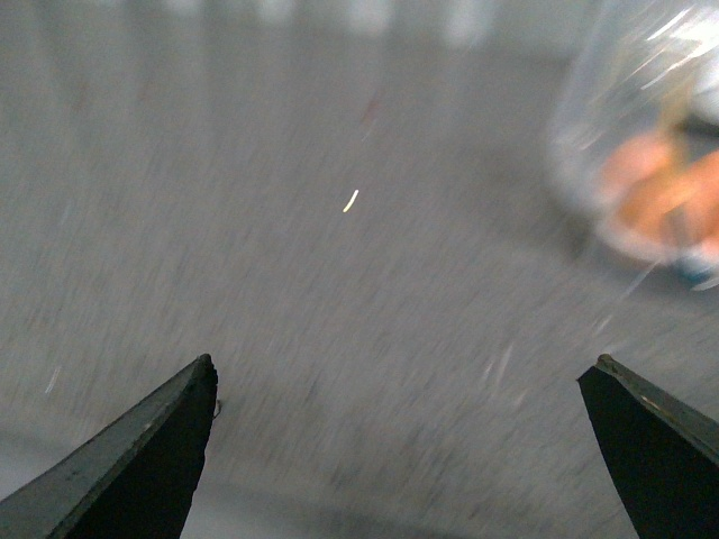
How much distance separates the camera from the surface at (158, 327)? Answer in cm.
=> 22.3 centimeters
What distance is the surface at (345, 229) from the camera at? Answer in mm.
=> 308 millimeters
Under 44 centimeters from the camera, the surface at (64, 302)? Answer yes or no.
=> yes
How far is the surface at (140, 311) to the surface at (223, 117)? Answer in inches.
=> 11.6 inches
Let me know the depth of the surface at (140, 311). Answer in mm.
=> 231 millimeters
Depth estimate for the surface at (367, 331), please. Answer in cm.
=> 23.0 centimeters
